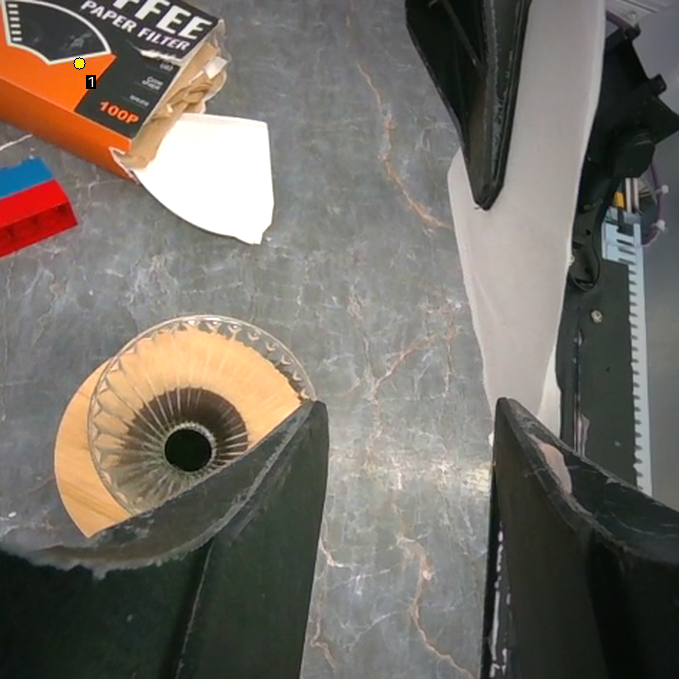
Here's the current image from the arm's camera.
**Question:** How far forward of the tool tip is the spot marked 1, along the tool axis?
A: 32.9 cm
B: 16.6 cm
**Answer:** A

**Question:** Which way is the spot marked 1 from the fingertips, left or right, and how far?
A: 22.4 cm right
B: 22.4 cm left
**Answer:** B

